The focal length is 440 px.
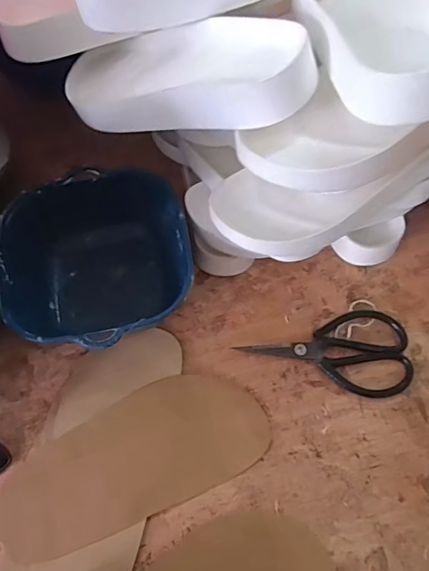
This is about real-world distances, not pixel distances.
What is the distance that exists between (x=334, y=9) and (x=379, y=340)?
0.29 m

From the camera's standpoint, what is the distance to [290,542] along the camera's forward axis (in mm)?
370

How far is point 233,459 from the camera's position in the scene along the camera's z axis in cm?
40.3

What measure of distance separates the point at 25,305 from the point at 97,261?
9.5 centimetres

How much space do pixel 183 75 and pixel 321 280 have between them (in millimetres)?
251

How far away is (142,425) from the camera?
0.41 metres

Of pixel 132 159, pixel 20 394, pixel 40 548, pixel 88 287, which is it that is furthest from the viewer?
pixel 132 159

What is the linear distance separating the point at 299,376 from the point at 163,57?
31.8cm

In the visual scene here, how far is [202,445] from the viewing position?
0.41 m

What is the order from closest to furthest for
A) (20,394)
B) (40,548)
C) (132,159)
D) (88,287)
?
(40,548) → (20,394) → (88,287) → (132,159)

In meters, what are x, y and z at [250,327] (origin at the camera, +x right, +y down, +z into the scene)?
(0.037, 0.048, 0.469)

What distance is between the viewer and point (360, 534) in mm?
372

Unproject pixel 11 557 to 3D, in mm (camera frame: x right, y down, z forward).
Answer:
(-178, 240, 356)

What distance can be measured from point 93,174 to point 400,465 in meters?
0.42

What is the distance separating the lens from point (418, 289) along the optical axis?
0.49m

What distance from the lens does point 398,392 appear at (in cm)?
43.2

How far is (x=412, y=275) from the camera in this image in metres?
0.50

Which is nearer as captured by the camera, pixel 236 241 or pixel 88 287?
pixel 236 241

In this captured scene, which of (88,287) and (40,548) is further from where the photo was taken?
(88,287)

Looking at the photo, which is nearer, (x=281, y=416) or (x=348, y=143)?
(x=348, y=143)

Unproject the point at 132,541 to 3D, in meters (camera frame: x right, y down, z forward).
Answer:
(-0.073, 0.228, 0.366)

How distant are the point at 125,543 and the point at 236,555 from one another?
9.7 centimetres

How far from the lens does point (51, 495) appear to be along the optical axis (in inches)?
14.92
